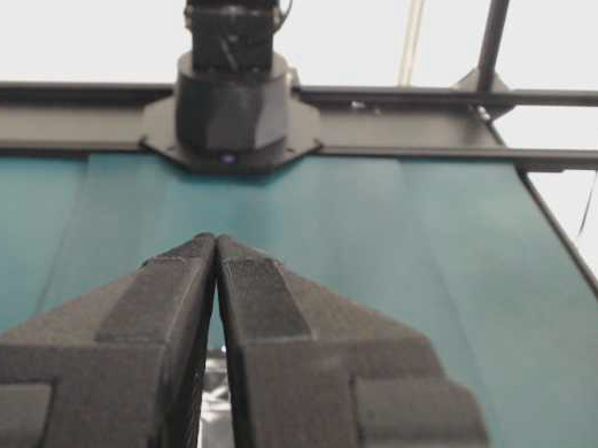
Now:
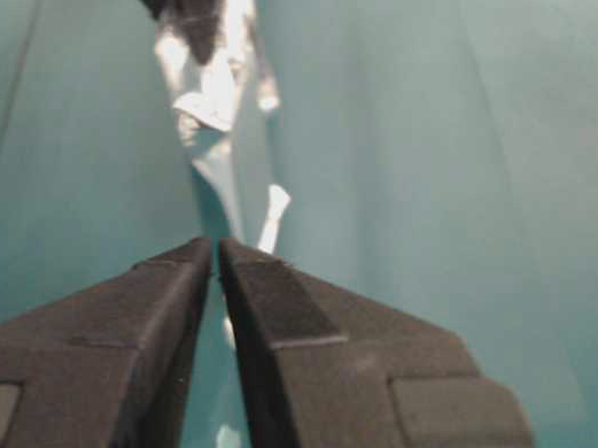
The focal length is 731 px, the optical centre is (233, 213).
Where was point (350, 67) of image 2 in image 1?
[333, 264]
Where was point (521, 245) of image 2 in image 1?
[492, 404]
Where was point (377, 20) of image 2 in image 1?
[354, 229]
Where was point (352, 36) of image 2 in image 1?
[334, 241]
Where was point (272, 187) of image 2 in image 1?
hidden
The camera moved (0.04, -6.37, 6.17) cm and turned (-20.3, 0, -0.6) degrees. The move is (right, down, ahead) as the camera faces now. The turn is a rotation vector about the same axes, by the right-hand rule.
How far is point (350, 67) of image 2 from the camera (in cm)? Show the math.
Same point in image 1: (333, 264)
Lens distortion: small
Corrected for the turn = (333, 264) rotated by (20.3, 0, 0.6) degrees = (338, 0)
Disparity in y = 0 - 67 = -67 px
Pixels from centre = 0 - 213 = -213 px
Depth = (focal length * move down - pixels from centre * move ahead) / disparity = (731 * (-6.37) - (-213) * 6.17) / (-67) = (-4656.47 - (-1314.21)) / (-67) = -3342.26 / (-67) = 49.9 cm
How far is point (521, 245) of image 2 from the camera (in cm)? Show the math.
Same point in image 1: (492, 404)
Lens distortion: small
Corrected for the turn = (492, 404) rotated by (20.3, 0, 0.6) degrees = (484, 143)
Disparity in y = 143 - 245 = -102 px
Pixels from centre = 143 - 213 = -70 px
Depth = (focal length * move down - pixels from centre * move ahead) / disparity = (731 * (-6.37) - (-70) * 6.17) / (-102) = (-4656.47 - (-431.9)) / (-102) = -4224.57 / (-102) = 41.4 cm
